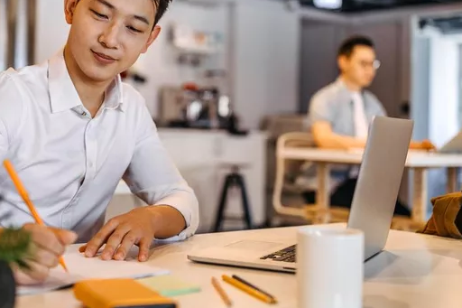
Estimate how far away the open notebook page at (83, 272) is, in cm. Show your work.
Endpoints: (17, 293), (168, 272)
True size ≈ 23.6 cm
Size in the image = sqrt((168 - 17)^2 + (293 - 272)^2) = 152 px
Focal length ≈ 730 px
Distance = focal length * true size / size in the image = 730 * 23.6 / 152 = 113.3 cm
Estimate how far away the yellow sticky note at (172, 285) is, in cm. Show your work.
Endpoints: (138, 279), (200, 289)
True size ≈ 9.0 cm
Size in the image = sqrt((200 - 138)^2 + (289 - 279)^2) = 63 px
Distance = focal length * true size / size in the image = 730 * 9.0 / 63 = 104.3 cm
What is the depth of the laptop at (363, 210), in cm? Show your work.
Endpoints: (207, 263), (406, 119)
True size ≈ 42.4 cm
Size in the image = sqrt((406 - 207)^2 + (263 - 119)^2) = 246 px
Distance = focal length * true size / size in the image = 730 * 42.4 / 246 = 125.8 cm
